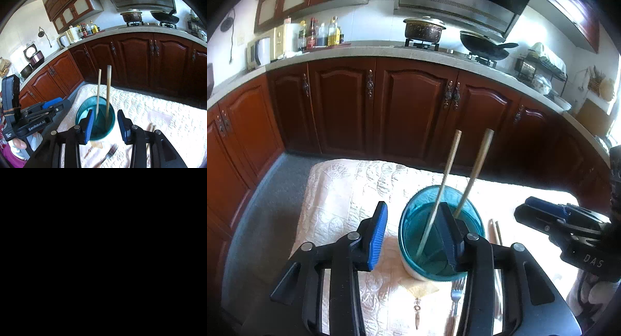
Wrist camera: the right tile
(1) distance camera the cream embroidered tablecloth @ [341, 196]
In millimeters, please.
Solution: 291 mm
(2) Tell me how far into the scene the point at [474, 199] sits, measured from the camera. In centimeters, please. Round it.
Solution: 33 cm
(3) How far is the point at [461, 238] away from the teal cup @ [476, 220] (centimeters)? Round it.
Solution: 15 cm
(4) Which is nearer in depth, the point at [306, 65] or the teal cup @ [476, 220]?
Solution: the teal cup @ [476, 220]
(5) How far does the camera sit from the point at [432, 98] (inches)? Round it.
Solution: 30 in
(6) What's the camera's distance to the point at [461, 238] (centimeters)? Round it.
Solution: 8 cm
